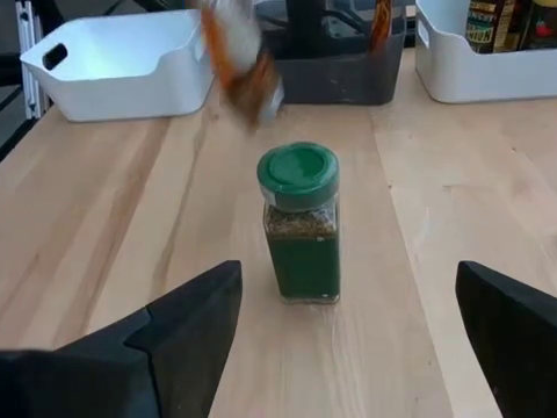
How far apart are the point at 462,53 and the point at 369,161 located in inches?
6.16

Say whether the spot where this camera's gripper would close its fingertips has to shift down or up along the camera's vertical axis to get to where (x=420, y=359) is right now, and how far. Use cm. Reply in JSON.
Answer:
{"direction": "down", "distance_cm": 7.3}

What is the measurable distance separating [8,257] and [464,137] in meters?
0.437

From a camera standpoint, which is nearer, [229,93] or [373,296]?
[229,93]

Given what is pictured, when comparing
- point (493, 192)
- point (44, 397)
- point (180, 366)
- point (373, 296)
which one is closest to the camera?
point (44, 397)

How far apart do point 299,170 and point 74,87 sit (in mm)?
373

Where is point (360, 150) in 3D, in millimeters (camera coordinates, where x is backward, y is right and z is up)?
(-381, 84, 60)

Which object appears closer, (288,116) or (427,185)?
(427,185)

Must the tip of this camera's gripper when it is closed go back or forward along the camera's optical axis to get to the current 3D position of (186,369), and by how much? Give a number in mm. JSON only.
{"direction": "back", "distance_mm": 34}

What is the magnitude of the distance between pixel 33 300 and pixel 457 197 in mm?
350

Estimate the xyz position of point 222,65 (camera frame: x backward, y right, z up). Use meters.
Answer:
(-0.220, -0.032, 0.082)

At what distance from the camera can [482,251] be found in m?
0.271

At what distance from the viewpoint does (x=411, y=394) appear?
8.22 inches

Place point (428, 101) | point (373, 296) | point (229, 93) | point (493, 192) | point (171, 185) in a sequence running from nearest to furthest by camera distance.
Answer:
point (229, 93)
point (373, 296)
point (493, 192)
point (171, 185)
point (428, 101)

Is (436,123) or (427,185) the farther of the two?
(436,123)

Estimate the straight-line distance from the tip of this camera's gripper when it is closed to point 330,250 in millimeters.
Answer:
112

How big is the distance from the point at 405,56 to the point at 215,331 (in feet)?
1.782

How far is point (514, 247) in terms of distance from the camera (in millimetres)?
268

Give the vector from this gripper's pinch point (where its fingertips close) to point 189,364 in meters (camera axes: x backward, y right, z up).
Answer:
(0.033, -0.038, -0.011)

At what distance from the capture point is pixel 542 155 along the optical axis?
33.7 centimetres

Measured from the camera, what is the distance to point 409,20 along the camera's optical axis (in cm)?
54.9

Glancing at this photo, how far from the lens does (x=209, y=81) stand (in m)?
0.514

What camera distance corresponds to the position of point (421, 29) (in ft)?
1.418

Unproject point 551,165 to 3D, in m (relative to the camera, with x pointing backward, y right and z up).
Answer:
(-0.325, 0.254, 0.041)

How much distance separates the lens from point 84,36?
1.750 feet

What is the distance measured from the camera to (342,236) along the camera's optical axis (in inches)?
11.89

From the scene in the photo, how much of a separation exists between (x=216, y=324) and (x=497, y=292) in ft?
0.213
